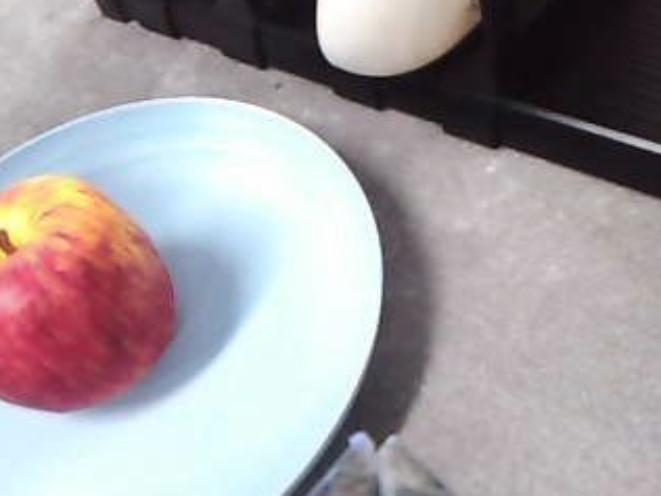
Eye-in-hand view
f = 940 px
Along the camera's viewing axis, point x=519, y=289 is 31 cm out.
Looking through the camera, point x=249, y=26 is about 40 cm away.
The Euclidean distance from point x=611, y=291 to point x=450, y=388 measures 6 cm.
Seen from the camera, point x=450, y=388 lies at a depth of 30 cm.
Relative to the camera, point x=9, y=114 is deeper than point x=611, y=291 by 14 cm.
Measured from the camera, point x=210, y=139 is 37 cm away.
